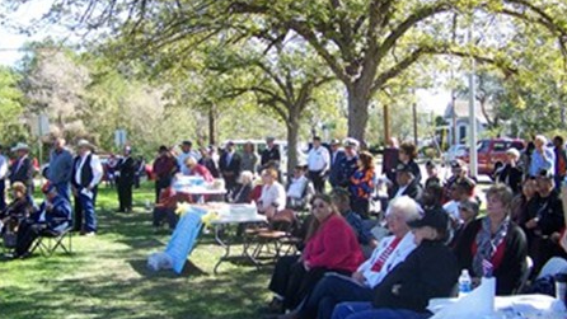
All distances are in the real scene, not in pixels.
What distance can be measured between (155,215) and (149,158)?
73.5 feet

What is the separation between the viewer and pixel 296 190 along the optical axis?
40.0 feet

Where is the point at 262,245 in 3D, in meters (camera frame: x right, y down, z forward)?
(-0.32, 1.30, 10.68)

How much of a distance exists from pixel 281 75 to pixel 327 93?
445cm

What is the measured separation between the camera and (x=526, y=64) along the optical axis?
14.8 m

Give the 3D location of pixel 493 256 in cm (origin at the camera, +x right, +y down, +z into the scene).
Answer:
(153, 70, 517)

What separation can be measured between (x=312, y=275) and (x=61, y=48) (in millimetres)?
8208

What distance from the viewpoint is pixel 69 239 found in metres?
11.6

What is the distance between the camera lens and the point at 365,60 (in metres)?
13.9

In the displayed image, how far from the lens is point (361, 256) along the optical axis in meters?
6.37

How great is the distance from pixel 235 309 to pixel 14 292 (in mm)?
2843

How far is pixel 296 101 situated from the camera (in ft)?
83.1

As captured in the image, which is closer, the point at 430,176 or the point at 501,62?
the point at 430,176

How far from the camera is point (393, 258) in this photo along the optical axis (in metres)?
5.54

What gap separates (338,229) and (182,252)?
355 centimetres

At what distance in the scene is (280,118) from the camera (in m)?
29.0

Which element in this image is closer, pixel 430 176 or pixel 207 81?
pixel 430 176

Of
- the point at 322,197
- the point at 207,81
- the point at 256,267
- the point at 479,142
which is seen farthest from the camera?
the point at 479,142

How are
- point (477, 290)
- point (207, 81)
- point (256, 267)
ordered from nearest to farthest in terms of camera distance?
point (477, 290)
point (256, 267)
point (207, 81)

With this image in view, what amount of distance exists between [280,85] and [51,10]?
12.8 metres

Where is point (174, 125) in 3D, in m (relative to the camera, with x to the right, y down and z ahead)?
(-6.18, -1.95, 39.97)

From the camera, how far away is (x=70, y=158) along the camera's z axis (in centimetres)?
1186

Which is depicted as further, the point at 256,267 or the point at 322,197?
the point at 256,267
